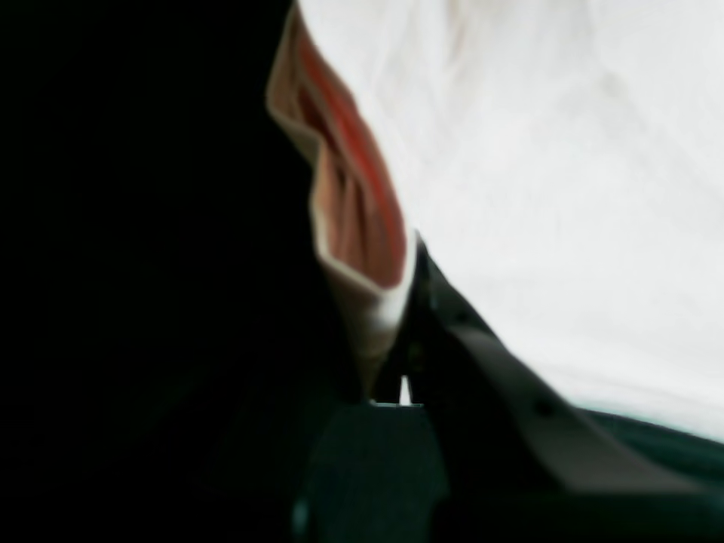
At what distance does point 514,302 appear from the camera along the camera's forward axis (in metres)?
0.156

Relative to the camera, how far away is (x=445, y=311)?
85 mm

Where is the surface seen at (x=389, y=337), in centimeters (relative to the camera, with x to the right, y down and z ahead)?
(0.7, 1.5, 9.6)

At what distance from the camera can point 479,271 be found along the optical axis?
0.499 feet

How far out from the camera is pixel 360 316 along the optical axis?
0.311 feet

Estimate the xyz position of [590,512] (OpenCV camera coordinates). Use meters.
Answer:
(0.023, 0.025, 0.040)

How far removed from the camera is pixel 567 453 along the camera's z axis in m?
0.053

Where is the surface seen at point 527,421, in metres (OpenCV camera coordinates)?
(0.024, 0.022, 0.059)

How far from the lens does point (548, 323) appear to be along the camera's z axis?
15.9cm

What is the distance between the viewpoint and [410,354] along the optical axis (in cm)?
9.7

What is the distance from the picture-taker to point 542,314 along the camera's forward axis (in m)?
0.159

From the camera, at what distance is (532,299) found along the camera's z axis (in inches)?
6.20
